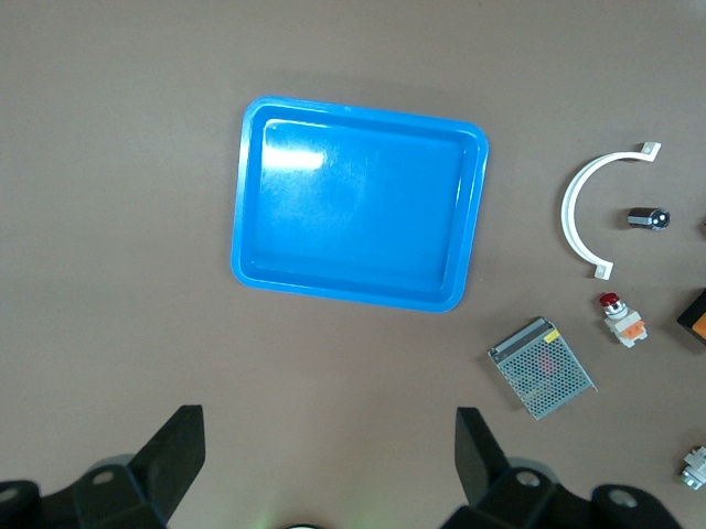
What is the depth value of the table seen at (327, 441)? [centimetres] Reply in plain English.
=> Along the camera's viewing axis, the table seen at (327, 441) is 68.5 cm out.
